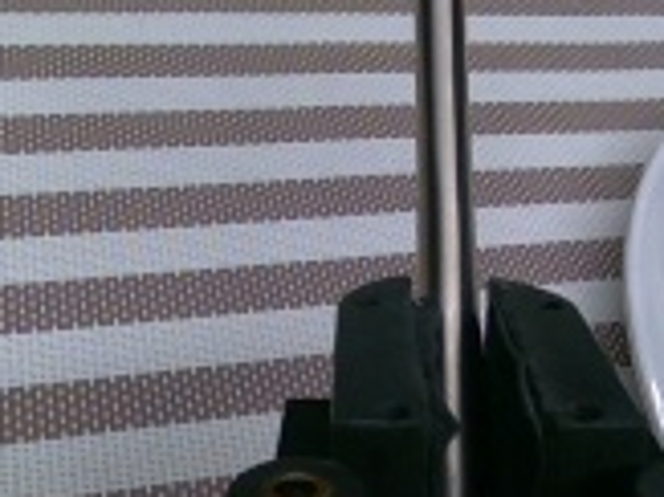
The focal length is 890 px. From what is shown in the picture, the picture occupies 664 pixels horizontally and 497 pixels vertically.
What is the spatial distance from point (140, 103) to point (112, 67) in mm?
13

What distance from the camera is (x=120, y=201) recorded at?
19.2 cm

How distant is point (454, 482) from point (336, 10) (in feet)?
0.58

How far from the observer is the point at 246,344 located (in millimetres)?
176

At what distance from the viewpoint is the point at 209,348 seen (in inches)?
6.85

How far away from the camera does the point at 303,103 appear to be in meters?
0.22

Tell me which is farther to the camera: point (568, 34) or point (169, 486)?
point (568, 34)

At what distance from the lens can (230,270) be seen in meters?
0.19

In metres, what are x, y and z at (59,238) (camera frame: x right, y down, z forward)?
(-0.055, -0.002, 0.184)

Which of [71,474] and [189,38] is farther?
[189,38]

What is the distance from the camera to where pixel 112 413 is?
163 mm

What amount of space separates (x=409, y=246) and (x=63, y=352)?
0.08 meters

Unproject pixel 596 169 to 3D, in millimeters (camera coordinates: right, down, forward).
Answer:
(67, -20, 221)

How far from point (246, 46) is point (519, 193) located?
7.8cm

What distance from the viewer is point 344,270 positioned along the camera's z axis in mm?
190

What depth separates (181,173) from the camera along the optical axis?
19.9 cm

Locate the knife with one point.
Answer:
(437, 87)
